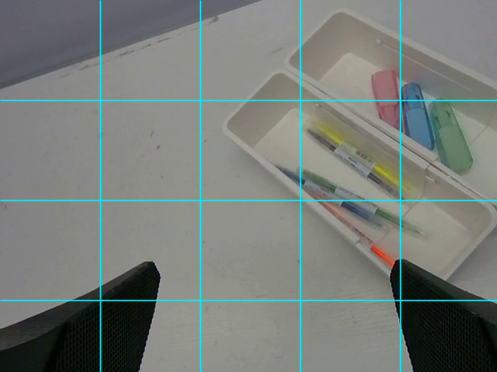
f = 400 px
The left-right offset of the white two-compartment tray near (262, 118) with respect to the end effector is 2 cm to the left.
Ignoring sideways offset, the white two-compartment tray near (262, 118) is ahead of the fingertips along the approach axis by 30 cm.
